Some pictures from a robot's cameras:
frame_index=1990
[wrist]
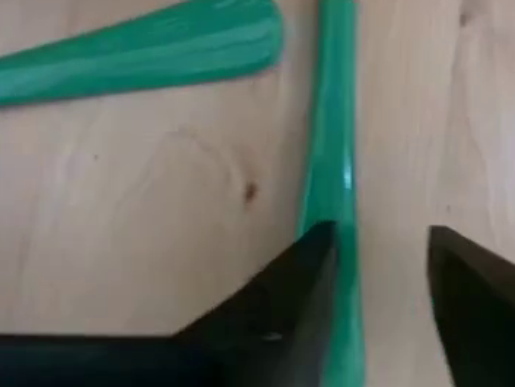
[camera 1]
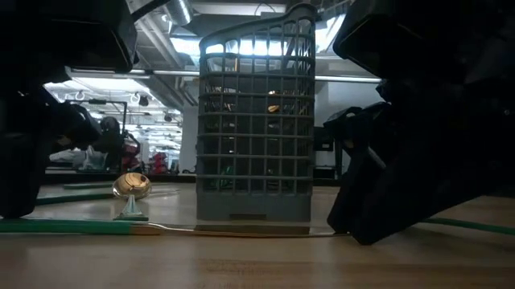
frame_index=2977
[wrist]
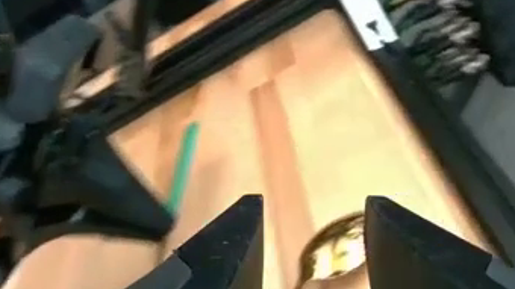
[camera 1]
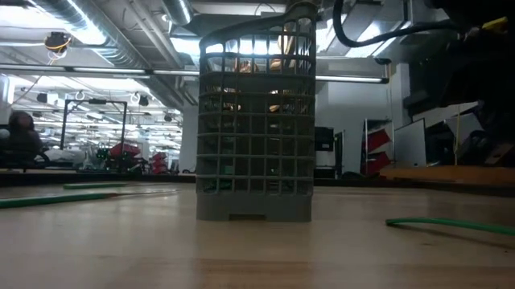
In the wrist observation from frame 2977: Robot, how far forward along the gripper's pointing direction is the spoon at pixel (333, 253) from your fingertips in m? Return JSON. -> {"estimate_m": 0.107}
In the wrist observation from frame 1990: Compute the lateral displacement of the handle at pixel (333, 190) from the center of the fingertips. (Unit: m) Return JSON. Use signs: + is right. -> {"right_m": -0.008}
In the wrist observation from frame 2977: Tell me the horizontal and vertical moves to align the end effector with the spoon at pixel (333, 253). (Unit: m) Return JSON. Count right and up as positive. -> {"right_m": 0.028, "up_m": -0.080}
